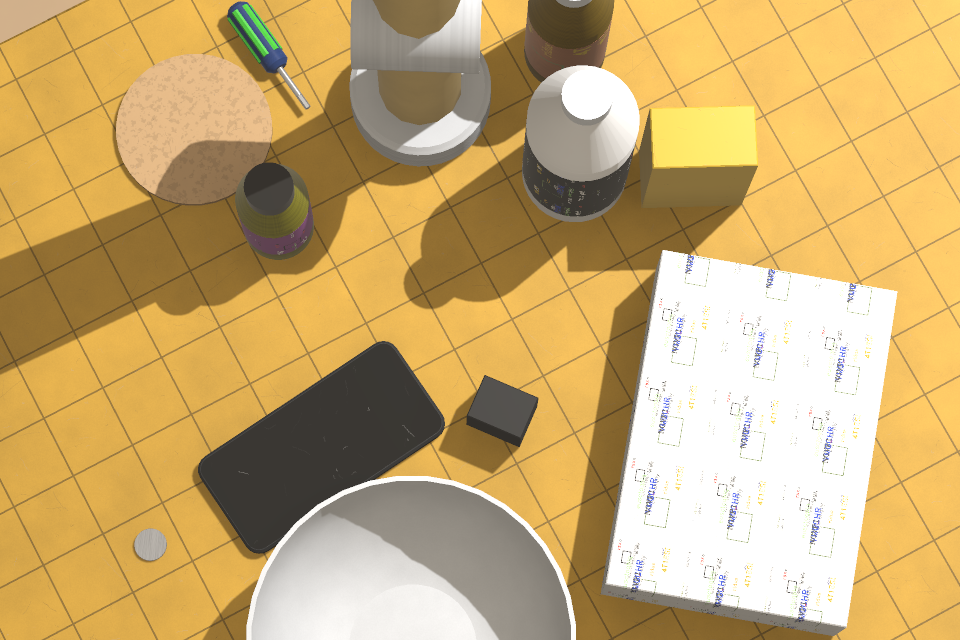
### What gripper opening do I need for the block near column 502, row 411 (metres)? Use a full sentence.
Edge to edge, the block near column 502, row 411 spans 0.04 metres.

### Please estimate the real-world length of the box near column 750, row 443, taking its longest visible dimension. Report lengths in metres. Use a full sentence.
The maximum extent of the box near column 750, row 443 is roughly 0.21 metres.

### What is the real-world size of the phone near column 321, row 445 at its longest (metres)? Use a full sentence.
A ruler laid along the phone near column 321, row 445 would read about 0.15 metres.

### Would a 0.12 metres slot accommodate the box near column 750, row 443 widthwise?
No.

